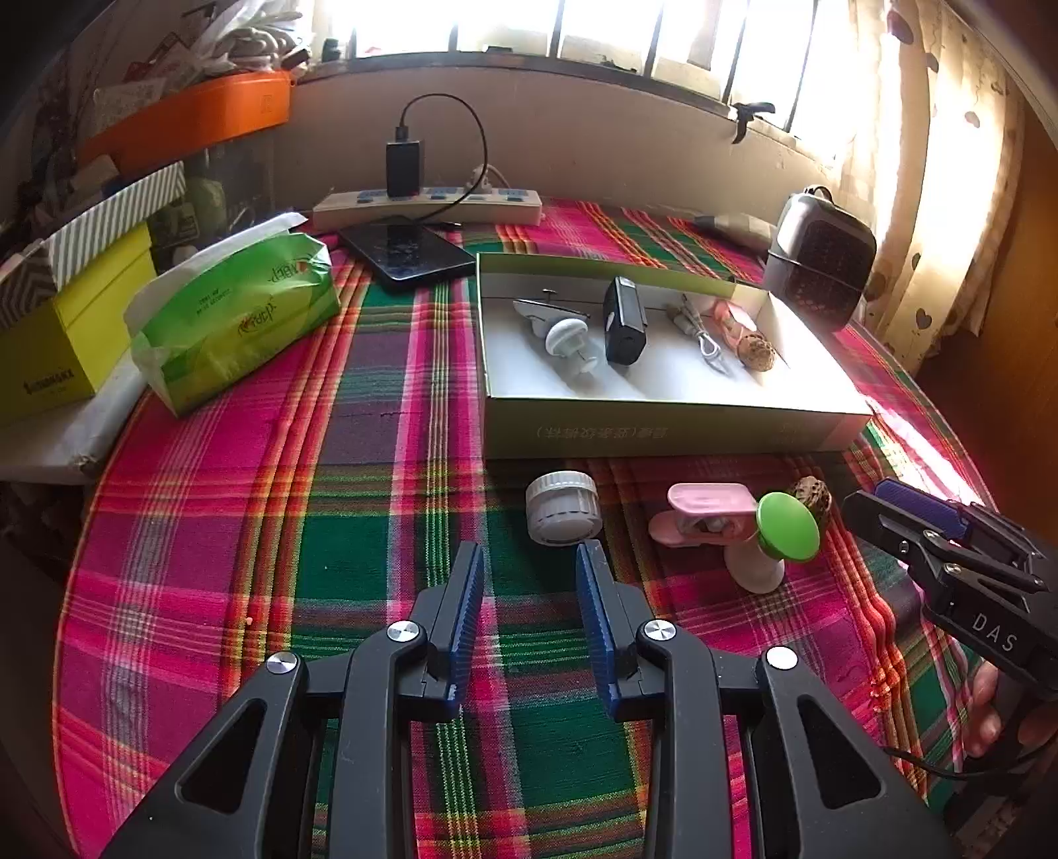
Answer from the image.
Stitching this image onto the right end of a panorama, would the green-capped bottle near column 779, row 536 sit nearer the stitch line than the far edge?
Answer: no
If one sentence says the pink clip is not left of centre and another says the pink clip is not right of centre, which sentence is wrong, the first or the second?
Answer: the second
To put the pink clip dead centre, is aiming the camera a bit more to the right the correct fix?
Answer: yes
